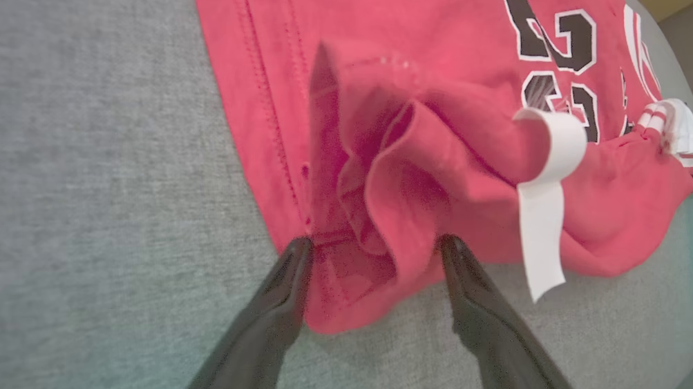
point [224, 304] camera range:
10 cm
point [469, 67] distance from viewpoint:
15 cm
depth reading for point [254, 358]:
7 cm
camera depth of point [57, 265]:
8 cm
